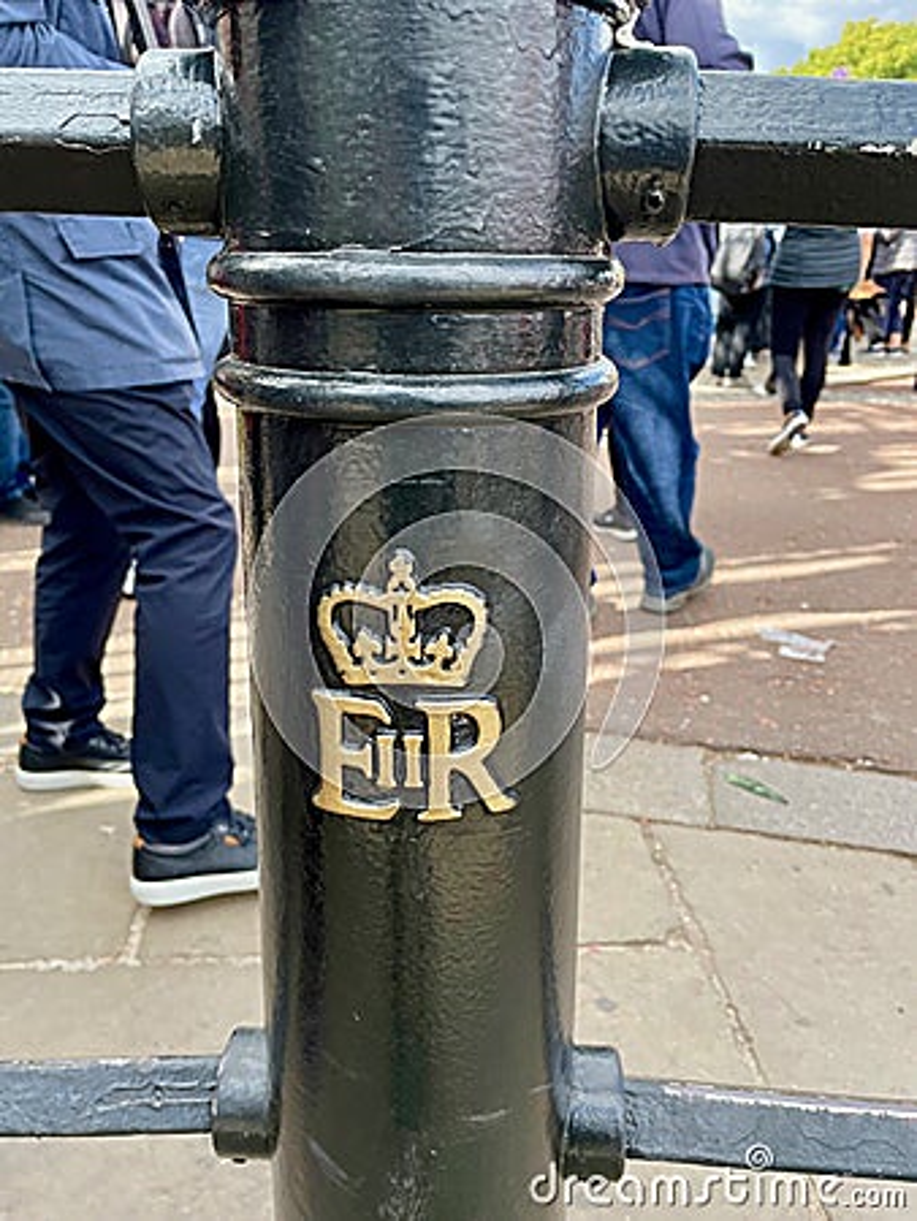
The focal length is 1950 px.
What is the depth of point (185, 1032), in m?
3.181
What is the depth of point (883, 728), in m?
4.522
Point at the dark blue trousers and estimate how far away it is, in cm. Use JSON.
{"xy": [180, 590], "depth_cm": 339.5}
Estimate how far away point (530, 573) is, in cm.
199.8
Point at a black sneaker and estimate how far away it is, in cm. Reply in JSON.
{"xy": [199, 864], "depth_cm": 349.5}
